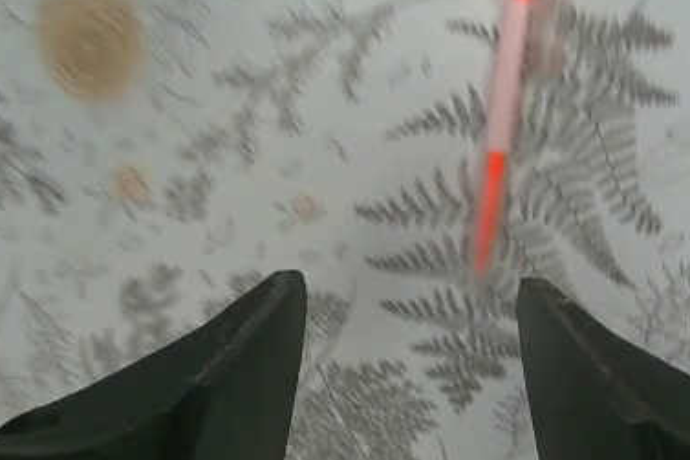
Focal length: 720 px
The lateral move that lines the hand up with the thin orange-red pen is 0.032 m to the right.
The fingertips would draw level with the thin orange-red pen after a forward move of 0.108 m.
